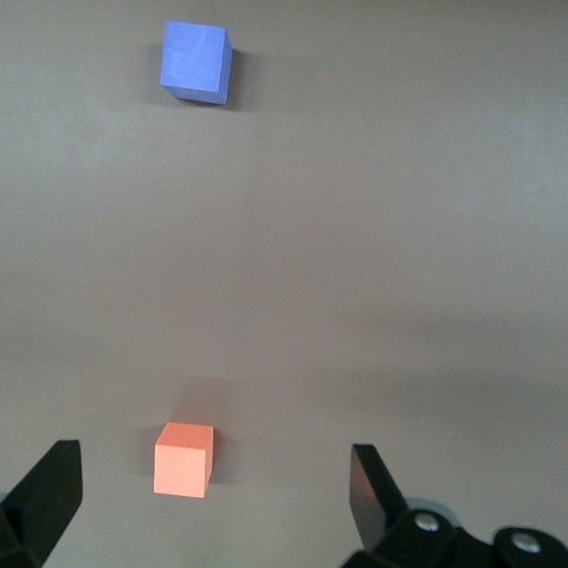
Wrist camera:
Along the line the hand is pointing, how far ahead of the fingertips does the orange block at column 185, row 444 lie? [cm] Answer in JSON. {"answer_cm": 36.2}
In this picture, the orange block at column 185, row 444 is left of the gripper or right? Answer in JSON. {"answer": "left"}
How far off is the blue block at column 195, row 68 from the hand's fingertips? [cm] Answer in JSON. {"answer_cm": 39.7}
